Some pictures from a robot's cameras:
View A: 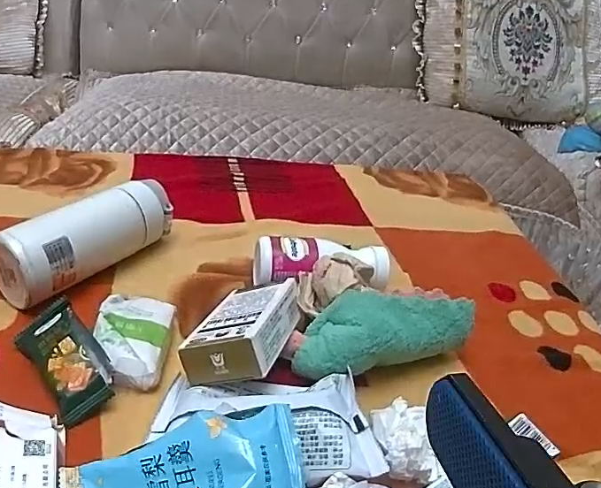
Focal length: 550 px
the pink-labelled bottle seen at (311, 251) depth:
42.9cm.
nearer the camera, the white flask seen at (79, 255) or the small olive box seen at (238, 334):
The small olive box.
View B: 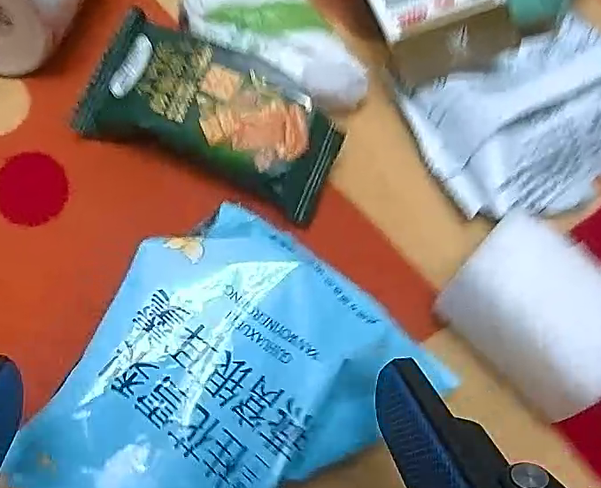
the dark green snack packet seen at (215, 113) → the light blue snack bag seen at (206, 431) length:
9.9cm.
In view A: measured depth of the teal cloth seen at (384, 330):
34.6cm.
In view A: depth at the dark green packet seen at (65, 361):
31.4cm.
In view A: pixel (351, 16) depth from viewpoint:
159.1cm.
